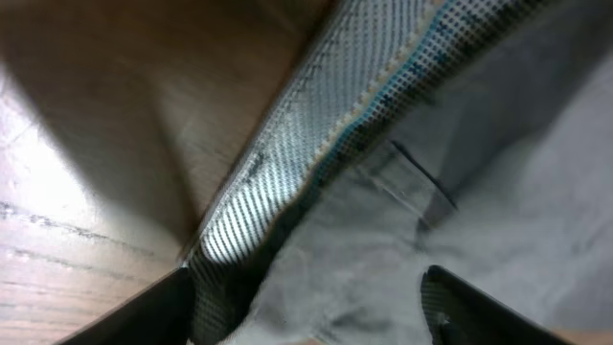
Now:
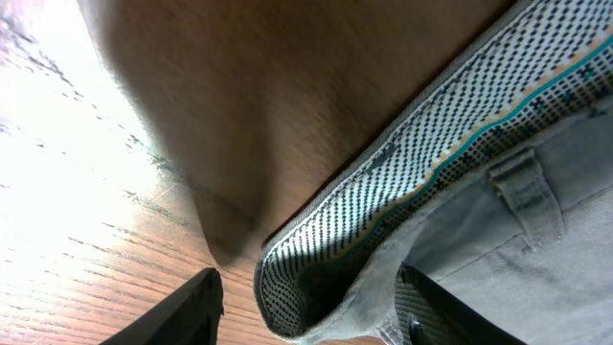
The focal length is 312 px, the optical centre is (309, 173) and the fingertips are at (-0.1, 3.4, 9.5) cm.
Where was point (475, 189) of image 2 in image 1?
[352, 188]
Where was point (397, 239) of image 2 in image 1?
[291, 246]
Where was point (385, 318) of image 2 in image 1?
[312, 323]
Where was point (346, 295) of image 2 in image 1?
[250, 309]
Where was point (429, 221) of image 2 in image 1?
[318, 225]
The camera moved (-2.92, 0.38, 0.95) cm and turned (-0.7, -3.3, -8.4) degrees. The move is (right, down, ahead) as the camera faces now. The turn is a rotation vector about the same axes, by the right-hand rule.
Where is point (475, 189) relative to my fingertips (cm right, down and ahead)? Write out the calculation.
Same point in image 1: (352, 188)
Lens distortion: small
Without the rotation = (352, 188) rotated by (0.7, 3.3, 8.4) degrees = (368, 192)
Parallax in x = 368 - 475 = -107 px
Pixels from centre = 368 - 309 = 59 px
Depth = (focal length * move right - pixels from centre * move ahead) / parallax = (312 * (-2.92) - 59 * 0.95) / (-107) = (-911.04 - 56.05) / (-107) = -967.09 / (-107) = 9.0 cm
Right of the camera = (x - centre x) * depth / focal length = (475 - 309) * 9.0 / 312 = 4.8 cm
Down from the camera = (y - centre y) * depth / focal length = (189 - 173) * 9.0 / 312 = 0.5 cm
From the fingertips = (right, down, depth) - fingertips = (4.8, 0.5, 9.0) - (-0.1, 3.4, 9.5) = (4.9, -2.9, -0.5) cm
Between the fingers? no
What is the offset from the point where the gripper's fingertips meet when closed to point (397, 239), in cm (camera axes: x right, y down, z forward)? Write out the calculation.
Same point in image 1: (291, 246)
Lens distortion: small
Without the rotation = (291, 246) rotated by (0.7, 3.3, 8.4) degrees = (299, 240)
Parallax in x = 299 - 397 = -98 px
Pixels from centre = 299 - 309 = -10 px
Depth = (focal length * move right - pixels from centre * move ahead) / parallax = (312 * (-2.92) - (-10) * 0.95) / (-98) = (-911.04 - (-9.5)) / (-98) = -901.54 / (-98) = 9.2 cm
Right of the camera = (x - centre x) * depth / focal length = (397 - 309) * 9.2 / 312 = 2.6 cm
Down from the camera = (y - centre y) * depth / focal length = (239 - 173) * 9.2 / 312 = 1.9 cm
From the fingertips = (right, down, depth) - fingertips = (2.6, 1.9, 9.2) - (-0.1, 3.4, 9.5) = (2.7, -1.5, -0.3) cm
Between the fingers? maybe
